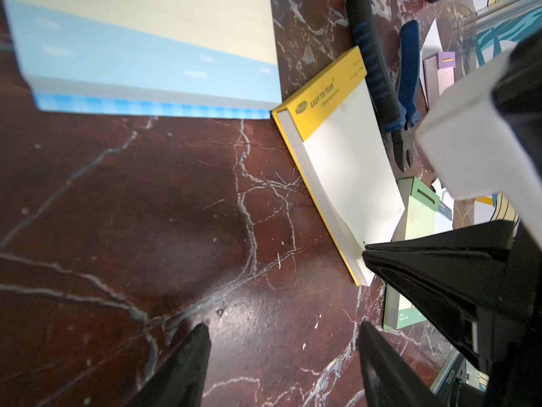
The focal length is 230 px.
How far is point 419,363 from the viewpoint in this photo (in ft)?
0.970

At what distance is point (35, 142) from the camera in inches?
2.90

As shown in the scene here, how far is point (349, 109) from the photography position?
0.523 ft

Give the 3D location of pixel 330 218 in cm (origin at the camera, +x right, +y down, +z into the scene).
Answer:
(4.2, 1.0, 15.8)

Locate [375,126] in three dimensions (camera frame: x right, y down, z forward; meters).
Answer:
(0.087, -0.060, 0.185)

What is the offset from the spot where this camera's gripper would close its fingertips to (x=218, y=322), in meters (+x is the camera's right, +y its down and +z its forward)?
(-0.030, 0.004, 0.017)

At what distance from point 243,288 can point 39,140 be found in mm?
95

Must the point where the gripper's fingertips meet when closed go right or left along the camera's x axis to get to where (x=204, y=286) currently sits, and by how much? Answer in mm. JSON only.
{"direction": "left", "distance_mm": 36}

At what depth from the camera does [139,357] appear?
91 mm

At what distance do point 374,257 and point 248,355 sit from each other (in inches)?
3.74

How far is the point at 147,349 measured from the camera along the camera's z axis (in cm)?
9.3

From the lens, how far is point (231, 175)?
0.116m

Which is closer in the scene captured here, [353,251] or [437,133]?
[437,133]

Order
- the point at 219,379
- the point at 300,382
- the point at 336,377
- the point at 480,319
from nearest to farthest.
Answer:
the point at 480,319
the point at 219,379
the point at 300,382
the point at 336,377

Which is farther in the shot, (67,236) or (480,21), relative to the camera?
(480,21)

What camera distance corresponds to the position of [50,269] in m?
0.076

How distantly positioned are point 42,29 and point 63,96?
0.017 metres

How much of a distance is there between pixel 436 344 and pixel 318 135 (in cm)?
38.6

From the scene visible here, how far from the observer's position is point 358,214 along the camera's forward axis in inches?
6.66

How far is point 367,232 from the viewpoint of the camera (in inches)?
6.95

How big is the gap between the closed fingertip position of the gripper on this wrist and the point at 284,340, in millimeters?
53

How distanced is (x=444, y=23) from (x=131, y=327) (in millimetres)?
541

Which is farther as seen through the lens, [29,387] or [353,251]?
[353,251]

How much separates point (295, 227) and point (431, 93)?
0.968 ft

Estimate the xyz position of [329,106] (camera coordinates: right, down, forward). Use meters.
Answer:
(0.037, -0.057, 0.142)

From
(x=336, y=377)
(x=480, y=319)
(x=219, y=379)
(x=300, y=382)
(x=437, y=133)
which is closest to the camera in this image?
(x=437, y=133)

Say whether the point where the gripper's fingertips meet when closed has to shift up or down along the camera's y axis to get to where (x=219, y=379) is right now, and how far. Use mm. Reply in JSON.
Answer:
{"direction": "down", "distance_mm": 30}
